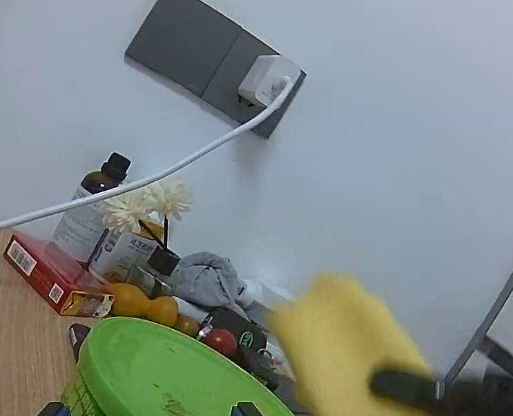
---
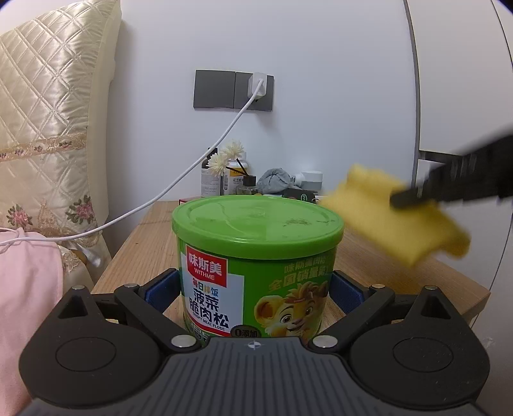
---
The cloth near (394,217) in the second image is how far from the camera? 7.5 inches.
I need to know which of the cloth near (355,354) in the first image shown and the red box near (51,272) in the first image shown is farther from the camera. The red box.
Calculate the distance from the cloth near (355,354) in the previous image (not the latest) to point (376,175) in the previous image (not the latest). 13.8 inches.
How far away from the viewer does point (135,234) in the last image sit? 11.0 inches.
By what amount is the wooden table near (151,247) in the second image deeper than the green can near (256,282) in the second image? 6.3 inches.
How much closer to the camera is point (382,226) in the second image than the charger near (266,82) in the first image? 9.6 inches.
